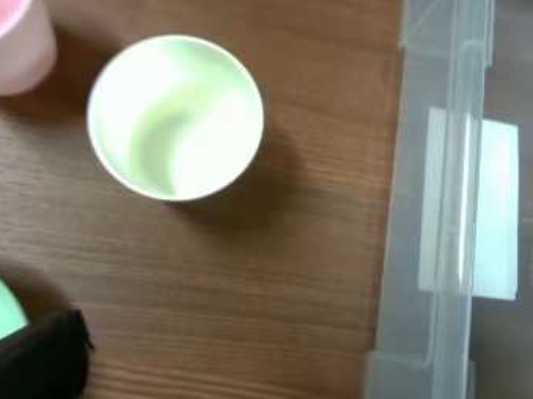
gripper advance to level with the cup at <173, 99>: 8 in
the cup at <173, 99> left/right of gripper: left
